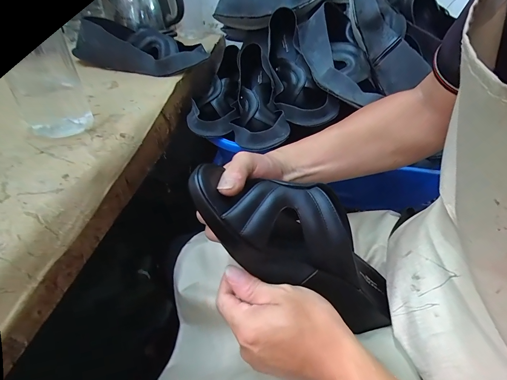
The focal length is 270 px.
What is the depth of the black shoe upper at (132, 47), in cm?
50.4
